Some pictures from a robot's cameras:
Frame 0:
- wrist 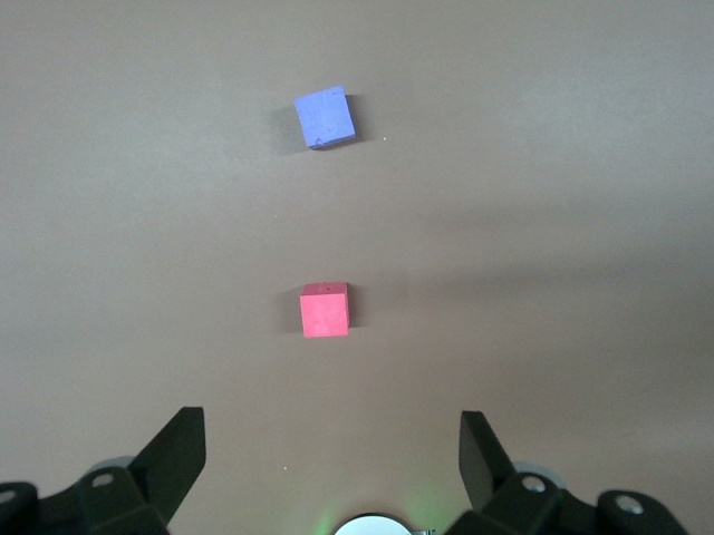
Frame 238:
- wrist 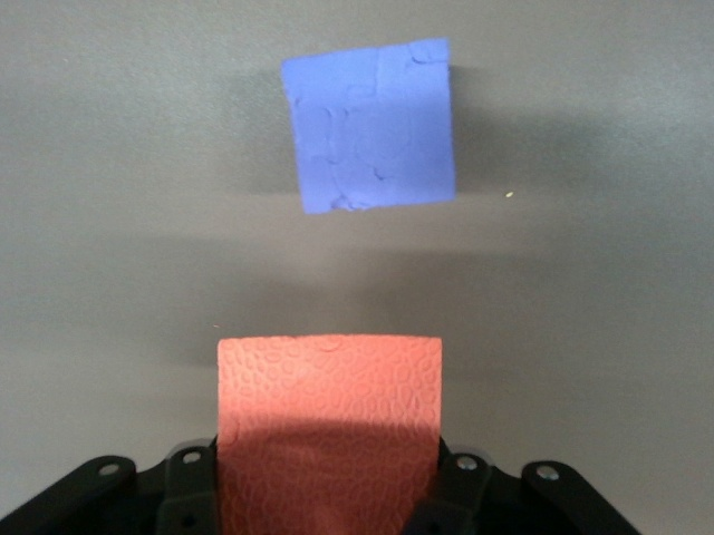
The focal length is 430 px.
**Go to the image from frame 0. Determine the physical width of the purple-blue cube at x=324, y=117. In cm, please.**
About 6.2 centimetres.

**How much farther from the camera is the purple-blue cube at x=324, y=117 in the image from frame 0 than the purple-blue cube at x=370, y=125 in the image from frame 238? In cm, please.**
36.0 centimetres.

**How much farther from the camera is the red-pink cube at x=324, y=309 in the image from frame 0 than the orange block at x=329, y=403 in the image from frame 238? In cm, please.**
46.4 centimetres.

